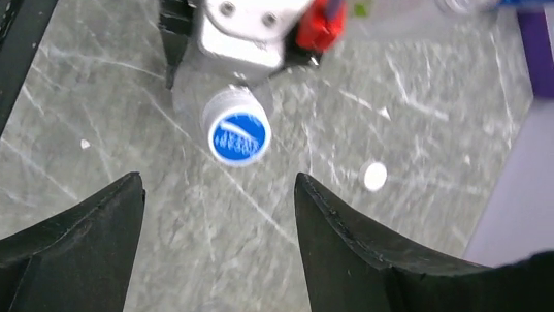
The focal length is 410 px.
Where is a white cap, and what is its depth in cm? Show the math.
Pixel: (234, 120)
Endpoints: (222, 91), (249, 163)
Size in the image = sqrt((249 - 222)^2 + (163 - 91)^2) = 77 px
True size ≈ 3.7 cm
Distance from the camera = focal length * true size / size in the image = 410 * 3.7 / 77 = 19.7 cm
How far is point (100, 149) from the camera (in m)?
0.415
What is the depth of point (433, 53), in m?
0.565
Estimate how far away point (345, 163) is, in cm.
54.1
